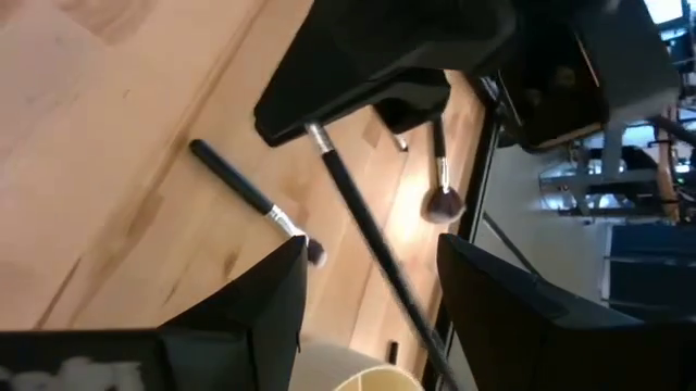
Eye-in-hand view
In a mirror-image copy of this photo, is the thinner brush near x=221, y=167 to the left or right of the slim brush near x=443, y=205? right
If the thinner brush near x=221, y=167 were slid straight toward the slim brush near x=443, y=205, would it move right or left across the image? right
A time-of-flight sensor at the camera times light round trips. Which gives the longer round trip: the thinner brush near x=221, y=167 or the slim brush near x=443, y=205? the slim brush
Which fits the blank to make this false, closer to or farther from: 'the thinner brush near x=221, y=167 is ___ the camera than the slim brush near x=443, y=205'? farther from
